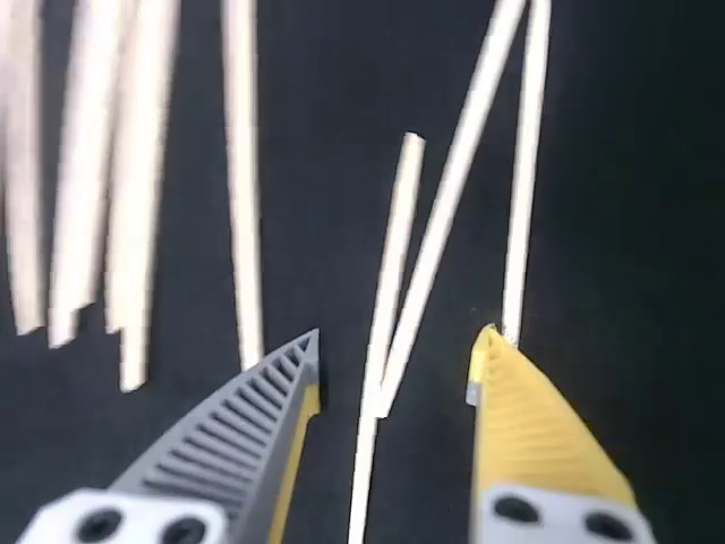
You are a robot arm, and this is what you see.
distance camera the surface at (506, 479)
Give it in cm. 8.3 cm.
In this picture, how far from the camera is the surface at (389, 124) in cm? 18.1 cm.
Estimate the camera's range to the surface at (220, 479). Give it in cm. 8.4 cm.
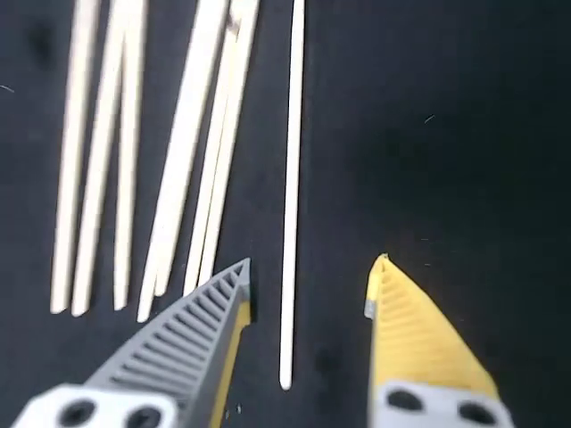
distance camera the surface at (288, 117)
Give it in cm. 18.5 cm.
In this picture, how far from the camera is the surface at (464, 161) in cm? 17.9 cm.
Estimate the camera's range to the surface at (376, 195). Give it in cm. 18.5 cm.
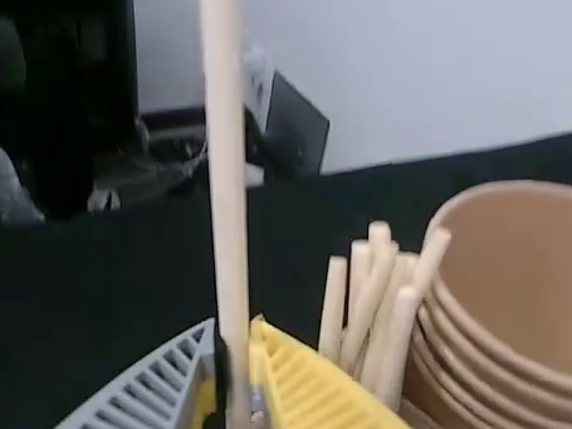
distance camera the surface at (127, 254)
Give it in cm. 40.0 cm.
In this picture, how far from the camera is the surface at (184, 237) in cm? 42.0 cm.
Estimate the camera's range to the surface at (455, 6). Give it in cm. 78.7 cm.
